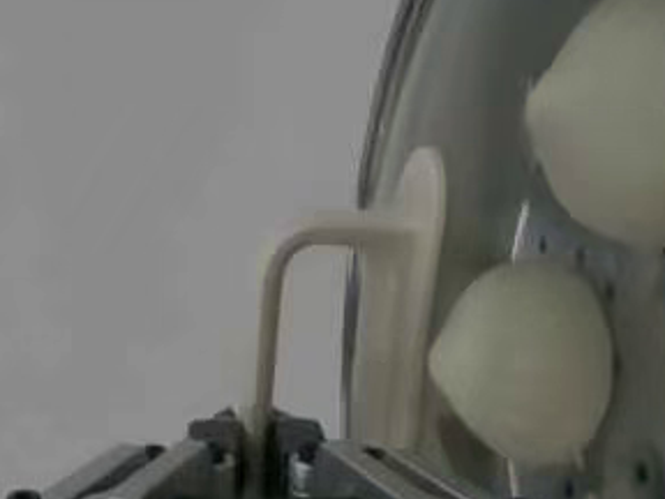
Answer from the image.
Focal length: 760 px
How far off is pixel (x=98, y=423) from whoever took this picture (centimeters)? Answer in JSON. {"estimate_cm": 49.6}
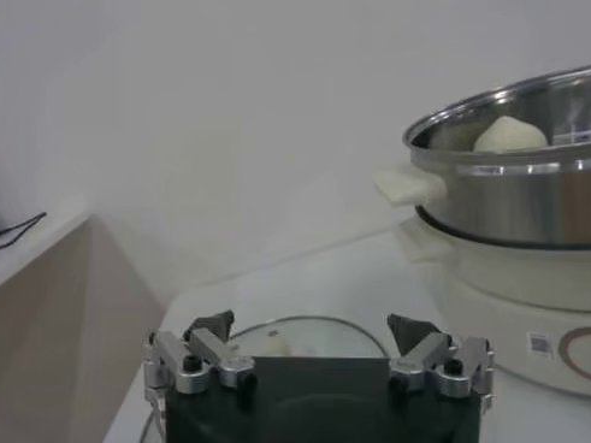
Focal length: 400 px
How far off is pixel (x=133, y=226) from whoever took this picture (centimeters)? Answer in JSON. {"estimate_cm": 71.1}
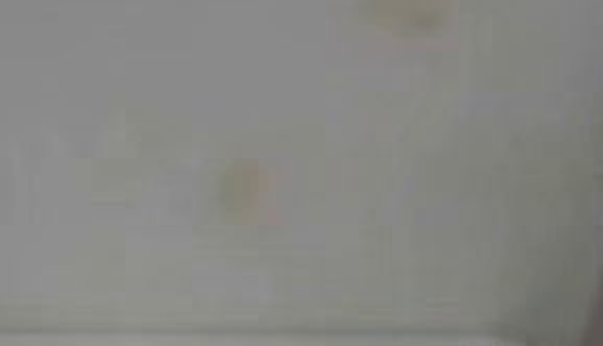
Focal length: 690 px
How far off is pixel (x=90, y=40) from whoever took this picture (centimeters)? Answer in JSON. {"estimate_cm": 60.5}
